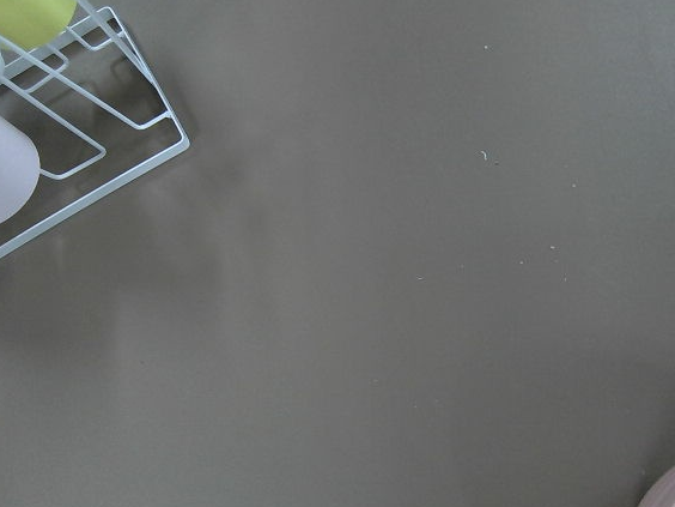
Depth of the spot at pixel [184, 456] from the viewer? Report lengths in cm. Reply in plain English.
The depth of the spot at pixel [184, 456] is 40.2 centimeters.
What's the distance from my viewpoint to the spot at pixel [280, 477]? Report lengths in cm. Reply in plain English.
Seen from the camera, the spot at pixel [280, 477] lies at a depth of 39.5 centimeters.
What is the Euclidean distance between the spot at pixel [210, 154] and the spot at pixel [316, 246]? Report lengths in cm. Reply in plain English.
Straight-line distance, the spot at pixel [210, 154] to the spot at pixel [316, 246]: 11.1 centimeters.
